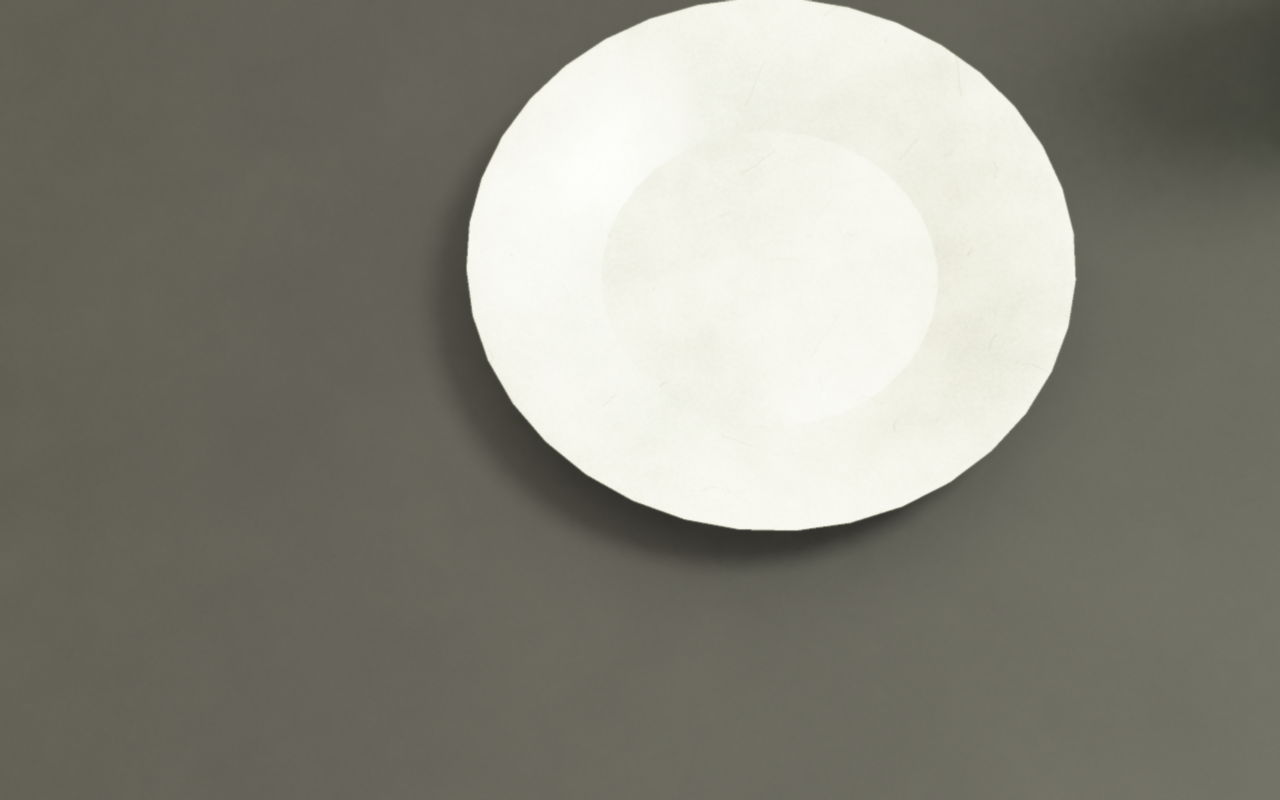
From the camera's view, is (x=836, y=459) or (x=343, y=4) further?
(x=343, y=4)

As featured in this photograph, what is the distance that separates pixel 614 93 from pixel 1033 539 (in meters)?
0.168

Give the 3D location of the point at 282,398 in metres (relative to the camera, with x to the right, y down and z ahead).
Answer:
(-0.095, 0.000, 0.714)

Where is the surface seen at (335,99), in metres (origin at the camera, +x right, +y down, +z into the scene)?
(-0.085, -0.084, 0.755)

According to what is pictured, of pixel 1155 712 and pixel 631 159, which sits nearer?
pixel 1155 712

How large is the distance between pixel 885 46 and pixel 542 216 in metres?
0.107

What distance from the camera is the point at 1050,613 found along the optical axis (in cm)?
68.4

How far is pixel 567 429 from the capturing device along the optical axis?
27.23 inches

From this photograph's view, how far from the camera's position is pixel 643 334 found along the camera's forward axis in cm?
71.6

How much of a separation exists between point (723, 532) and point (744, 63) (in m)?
0.136

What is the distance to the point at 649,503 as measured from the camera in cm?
68.1

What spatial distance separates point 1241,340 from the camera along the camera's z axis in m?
0.717

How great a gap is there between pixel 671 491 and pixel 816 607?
0.047m

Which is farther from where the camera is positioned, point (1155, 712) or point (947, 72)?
point (947, 72)

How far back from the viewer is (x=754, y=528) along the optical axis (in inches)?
26.66

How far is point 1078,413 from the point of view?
2.324 ft

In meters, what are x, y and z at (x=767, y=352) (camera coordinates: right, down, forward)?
(0.034, -0.013, 0.713)

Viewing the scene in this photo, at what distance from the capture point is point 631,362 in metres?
0.713

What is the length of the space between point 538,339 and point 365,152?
8.3 centimetres

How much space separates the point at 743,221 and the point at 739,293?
0.073ft

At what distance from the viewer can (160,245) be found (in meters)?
0.736
